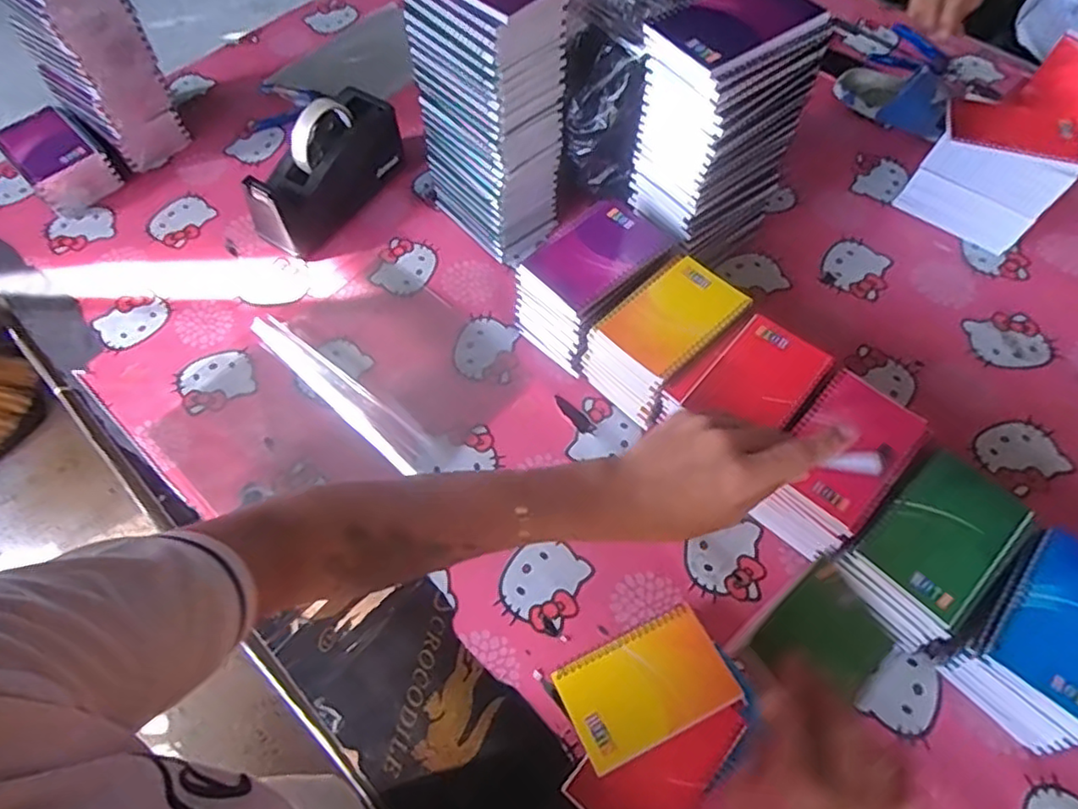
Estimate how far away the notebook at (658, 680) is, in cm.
52.9
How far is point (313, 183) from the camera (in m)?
0.733
